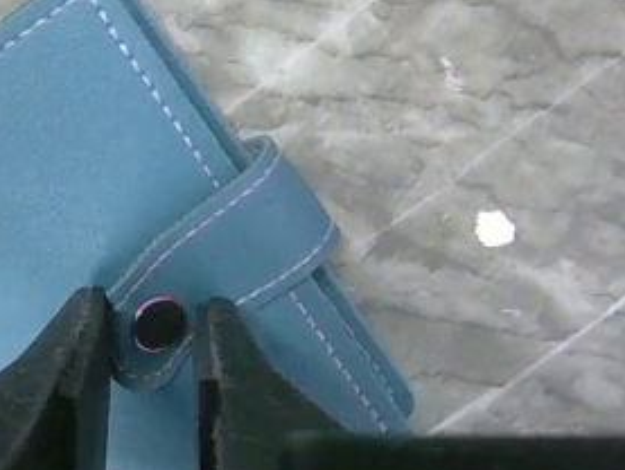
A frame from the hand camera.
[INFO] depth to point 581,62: 161 millimetres.
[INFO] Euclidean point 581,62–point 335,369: 69 millimetres.
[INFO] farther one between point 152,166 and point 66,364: Point 152,166.
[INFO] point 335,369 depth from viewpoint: 162 millimetres.
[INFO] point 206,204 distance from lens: 145 millimetres.
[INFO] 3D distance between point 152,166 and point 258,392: 58 millimetres.
